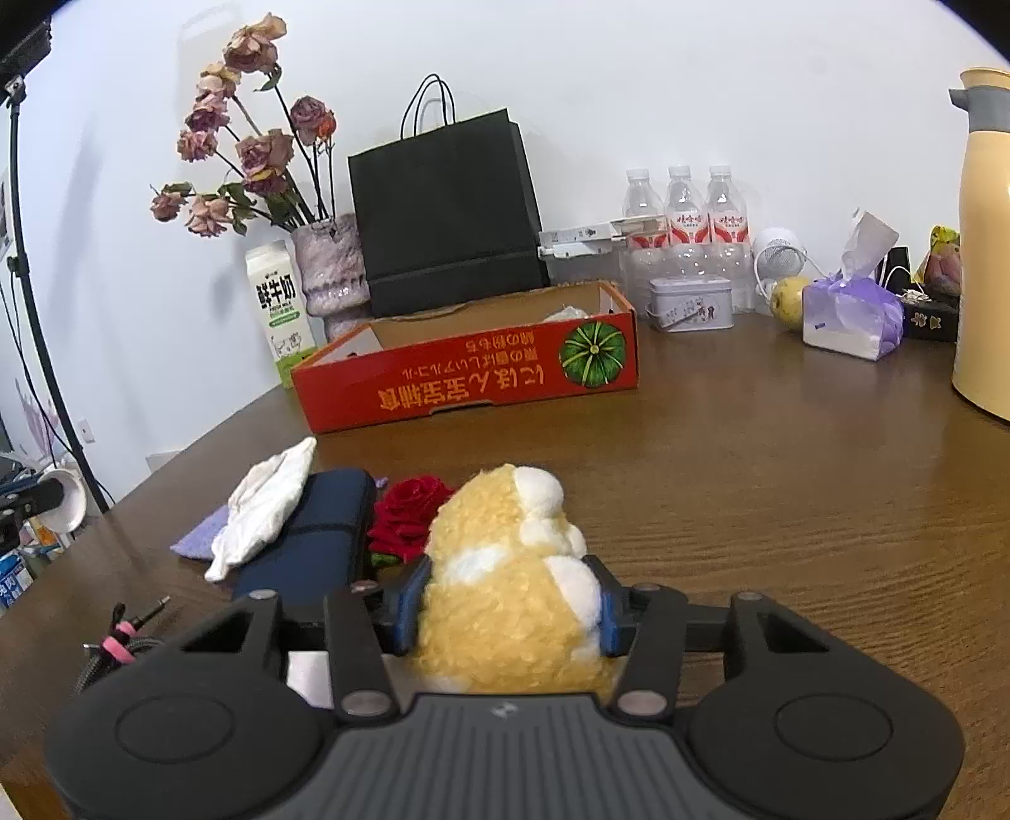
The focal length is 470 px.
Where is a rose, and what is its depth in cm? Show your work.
Location: (408, 508)
Opposite edges: (386, 553), (426, 475)
Size in the image = sqrt((426 - 386)^2 + (553 - 475)^2) = 88 px
True size ≈ 4.5 cm
Distance from the camera = focal length * true size / size in the image = 470 * 4.5 / 88 = 24.0 cm
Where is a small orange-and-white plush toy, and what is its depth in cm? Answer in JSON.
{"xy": [510, 616], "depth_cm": 9.5}
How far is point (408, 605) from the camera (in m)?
0.101
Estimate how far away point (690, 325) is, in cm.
54.8
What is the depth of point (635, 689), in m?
0.060
